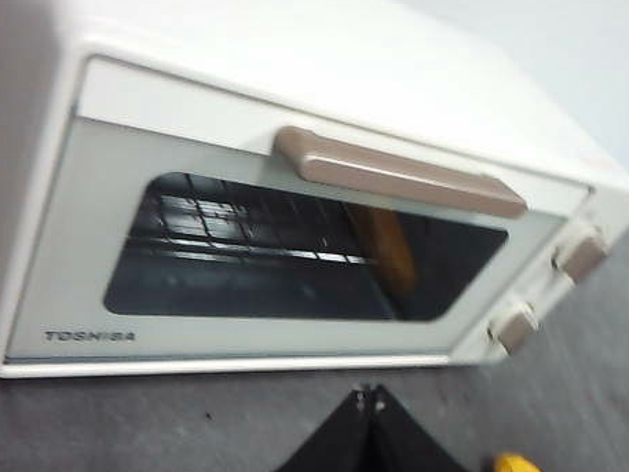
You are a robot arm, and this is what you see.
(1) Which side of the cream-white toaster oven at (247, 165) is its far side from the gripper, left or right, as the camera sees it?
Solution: left
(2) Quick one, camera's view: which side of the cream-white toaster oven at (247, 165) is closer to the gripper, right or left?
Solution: right
